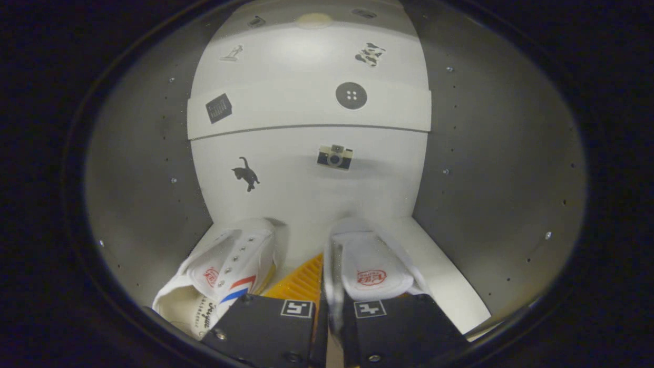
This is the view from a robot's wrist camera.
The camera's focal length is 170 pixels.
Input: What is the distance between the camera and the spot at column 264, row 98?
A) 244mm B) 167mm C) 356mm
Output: B) 167mm
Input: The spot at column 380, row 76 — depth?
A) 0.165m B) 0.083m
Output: A) 0.165m
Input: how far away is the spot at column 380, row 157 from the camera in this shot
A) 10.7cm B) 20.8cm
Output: B) 20.8cm
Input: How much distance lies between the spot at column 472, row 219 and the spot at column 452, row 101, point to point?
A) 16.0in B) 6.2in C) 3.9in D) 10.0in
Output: B) 6.2in
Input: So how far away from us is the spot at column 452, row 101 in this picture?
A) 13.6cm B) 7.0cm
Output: A) 13.6cm
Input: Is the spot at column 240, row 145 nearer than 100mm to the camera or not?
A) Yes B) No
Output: B) No
